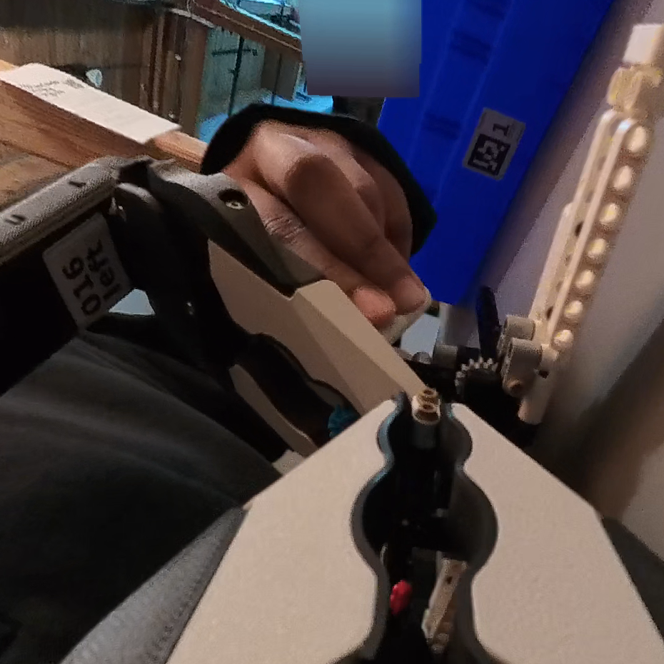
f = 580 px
Need depth of the white holed beam seen at (595, 243) from the camera. I need it in inches.
=> 5.7
Find the distance between the blue bin seen at (514, 58) and the camera. I need it in inches.
=> 14.4
From where this photo was taken, how far away is point (388, 198) in inches?
=> 9.3
Please tell me whether point (56, 408) or point (378, 197) is farther from the camera.
=> point (56, 408)
camera to point (587, 280) distance pls
I need it in inches.
=> 5.7
I'm trying to figure out if point (136, 650) or point (3, 250) is closer to the camera. Which?
=> point (136, 650)
